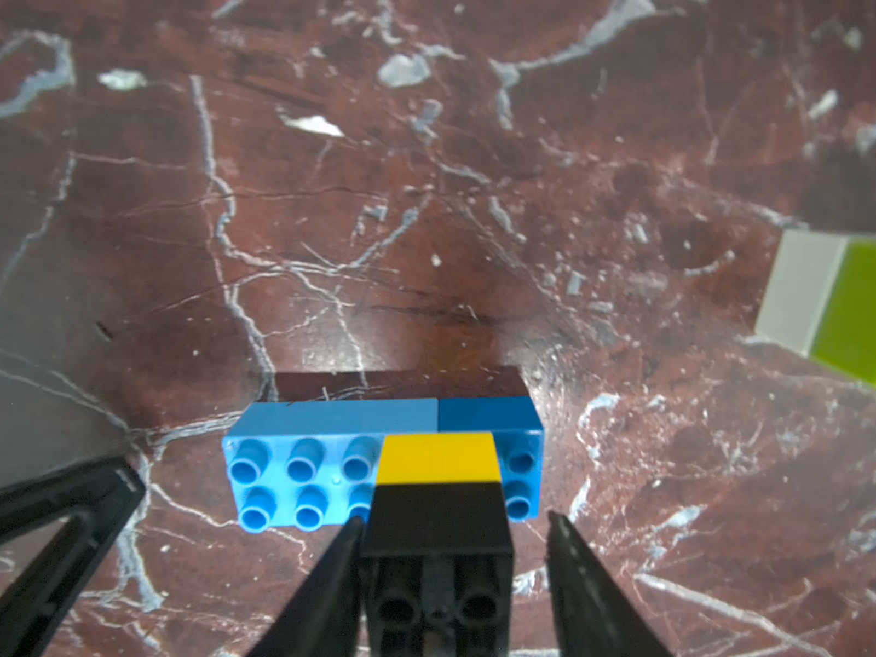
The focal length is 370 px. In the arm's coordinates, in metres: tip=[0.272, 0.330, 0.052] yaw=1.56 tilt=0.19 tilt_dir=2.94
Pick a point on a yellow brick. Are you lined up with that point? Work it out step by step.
Yellow brick: at (436, 457)
Spot straight below the gripper: (458, 533)
Error right in the image ≈ -0.005 m
Error up in the image ≈ 0.021 m
Image right, in the arm's axes = (cos(yaw), sin(yaw)) = (cos(1.56), sin(1.56)) = (0.011, 1.000)
Image up, in the arm's axes = (-sin(yaw), cos(yaw)) = (-1.000, 0.011)
Move = error right × image right + error up × image up = -0.005 × (0.011, 1.000) + 0.021 × (-1.000, 0.011) = (-0.021, -0.005) m
Target = tip + move = (0.272, 0.330) + (-0.021, -0.005) = (0.251, 0.325) m
Length of the move = √((-0.021)² + (-0.005)²) = 0.022 m
Lined up (within 0.02 m)? 0.022 ≥ 0.02, so no
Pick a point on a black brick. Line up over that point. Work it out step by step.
Black brick: at (438, 520)
Spot straight below the gripper: (458, 533)
Error right in the image ≈ -0.005 m
Error up in the image ≈ 0.017 m
Image right, in the arm's axes = (cos(yaw), sin(yaw)) = (cos(1.56), sin(1.56)) = (0.011, 1.000)
Image up, in the arm's axes = (-sin(yaw), cos(yaw)) = (-1.000, 0.011)
Move = error right × image right + error up × image up = -0.005 × (0.011, 1.000) + 0.017 × (-1.000, 0.011) = (-0.017, -0.005) m
Target = tip + move = (0.272, 0.330) + (-0.017, -0.005) = (0.255, 0.325) m
Length of the move = √((-0.017)² + (-0.005)²) = 0.018 m
Already lined up (within 0.02 m)? 0.018 < 0.02, so yes
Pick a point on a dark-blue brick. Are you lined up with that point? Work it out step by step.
Dark-blue brick: at (486, 412)
Spot straight below the gripper: (458, 533)
Error right in the image ≈ 0.010 m
Error up in the image ≈ 0.017 m
Image right, in the arm's axes = (cos(yaw), sin(yaw)) = (cos(1.56), sin(1.56)) = (0.011, 1.000)
Image up, in the arm's axes = (-sin(yaw), cos(yaw)) = (-1.000, 0.011)
Move = error right × image right + error up × image up = 0.010 × (0.011, 1.000) + 0.017 × (-1.000, 0.011) = (-0.017, 0.010) m
Target = tip + move = (0.272, 0.330) + (-0.017, 0.010) = (0.255, 0.340) m
Length of the move = √((-0.017)² + 0.010²) = 0.01972 m
Lined up (within 0.02 m)? 0.01972 < 0.02, so yes
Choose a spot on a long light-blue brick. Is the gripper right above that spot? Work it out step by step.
Long light-blue brick: at (307, 449)
Spot straight below the gripper: (458, 533)
Error right in the image ≈ -0.044 m
Error up in the image ≈ 0.012 m
Image right, in the arm's axes = (cos(yaw), sin(yaw)) = (cos(1.56), sin(1.56)) = (0.011, 1.000)
Image up, in the arm's axes = (-sin(yaw), cos(yaw)) = (-1.000, 0.011)
Move = error right × image right + error up × image up = -0.044 × (0.011, 1.000) + 0.012 × (-1.000, 0.011) = (-0.012, -0.044) m
Target = tip + move = (0.272, 0.330) + (-0.012, -0.044) = (0.260, 0.286) m
Length of the move = √((-0.012)² + (-0.044)²) = 0.046 m
Lined up (within 0.02 m)? 0.046 ≥ 0.02, so no
